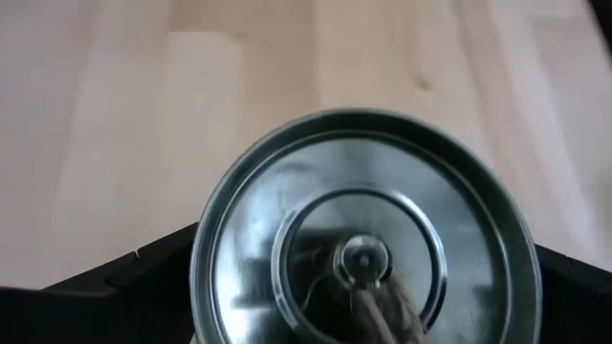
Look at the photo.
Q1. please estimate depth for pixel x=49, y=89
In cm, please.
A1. About 18.6 cm.

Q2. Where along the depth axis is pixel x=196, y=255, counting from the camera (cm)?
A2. The camera is 7.3 cm from pixel x=196, y=255.

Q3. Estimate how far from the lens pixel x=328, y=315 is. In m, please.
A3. That's 0.071 m.

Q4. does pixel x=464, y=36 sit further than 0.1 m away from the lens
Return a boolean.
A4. True

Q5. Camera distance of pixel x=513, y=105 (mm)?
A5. 185 mm or so.

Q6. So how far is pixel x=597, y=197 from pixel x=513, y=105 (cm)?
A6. approx 6.6 cm

